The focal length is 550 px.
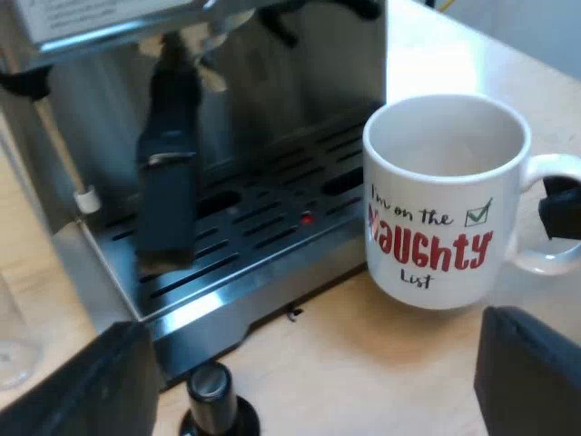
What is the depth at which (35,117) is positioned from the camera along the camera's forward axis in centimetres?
34.3

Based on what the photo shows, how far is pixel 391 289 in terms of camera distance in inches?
12.84

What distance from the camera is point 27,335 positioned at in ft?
1.200

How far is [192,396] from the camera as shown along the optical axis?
0.290m

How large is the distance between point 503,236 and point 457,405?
0.448 feet

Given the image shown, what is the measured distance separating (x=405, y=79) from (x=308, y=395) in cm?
43.2

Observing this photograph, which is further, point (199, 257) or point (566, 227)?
point (199, 257)

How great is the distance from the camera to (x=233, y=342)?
1.233 feet

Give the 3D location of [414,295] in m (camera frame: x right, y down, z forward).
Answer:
(0.067, 0.037, 0.317)

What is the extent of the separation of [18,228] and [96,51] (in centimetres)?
29.6

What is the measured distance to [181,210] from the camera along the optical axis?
0.682 ft

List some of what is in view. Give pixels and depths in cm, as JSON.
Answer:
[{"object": "black knob", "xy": [211, 392], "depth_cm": 28.9}, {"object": "handle", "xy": [536, 262], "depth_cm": 31.6}, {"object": "white mug", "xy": [445, 200], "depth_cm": 25.6}]

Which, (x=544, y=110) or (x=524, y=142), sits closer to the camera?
(x=524, y=142)

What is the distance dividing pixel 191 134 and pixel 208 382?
13.4cm

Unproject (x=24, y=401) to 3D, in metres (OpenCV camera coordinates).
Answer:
(-0.042, 0.026, 0.084)

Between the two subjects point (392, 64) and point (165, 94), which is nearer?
point (165, 94)

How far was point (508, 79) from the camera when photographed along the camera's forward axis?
2.174 ft

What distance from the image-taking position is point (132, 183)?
40.2cm
